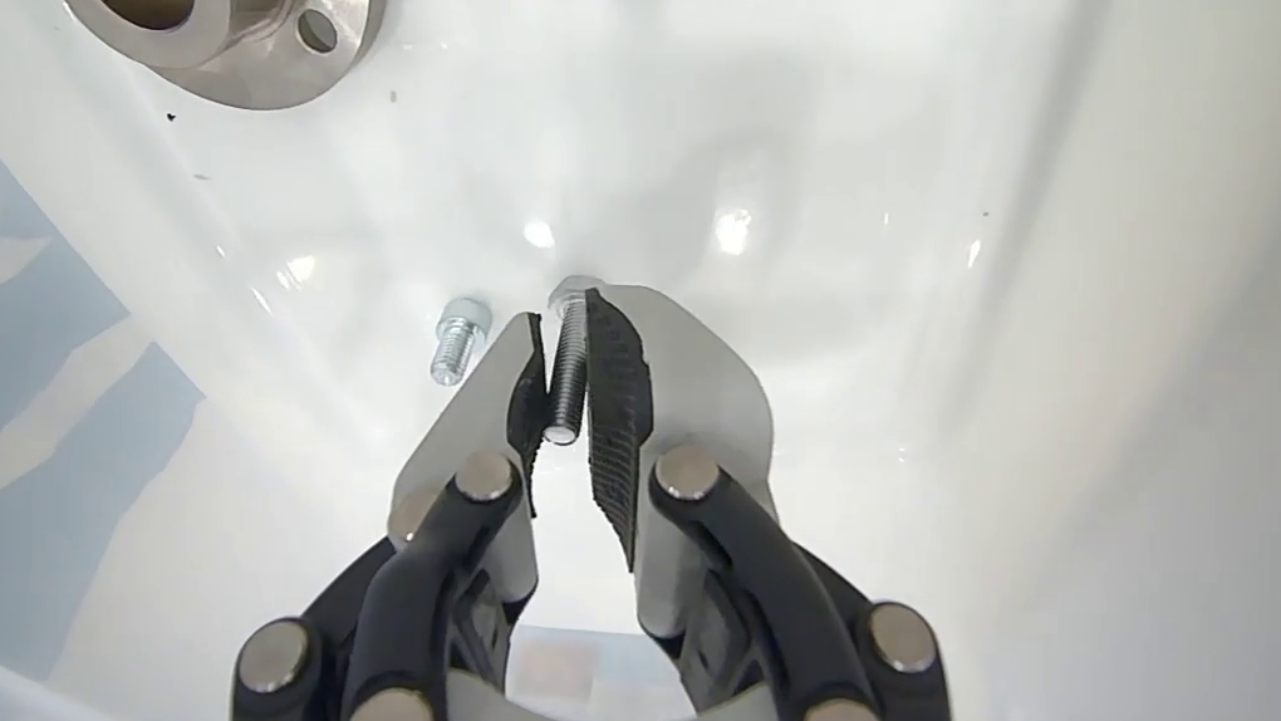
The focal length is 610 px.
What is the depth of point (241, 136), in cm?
12.4
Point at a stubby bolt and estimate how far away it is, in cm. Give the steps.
Pixel: (462, 325)
Opposite edges: (435, 382), (476, 300)
Apparent size = √((476 - 435)² + (382 - 300)²) = 92 px
Real size ≈ 2.3 cm
Distance = focal length · real size / apparent size = 610 · 2.3 / 92 = 15.2 cm
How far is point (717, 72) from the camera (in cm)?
10.4
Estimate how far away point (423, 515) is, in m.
0.084
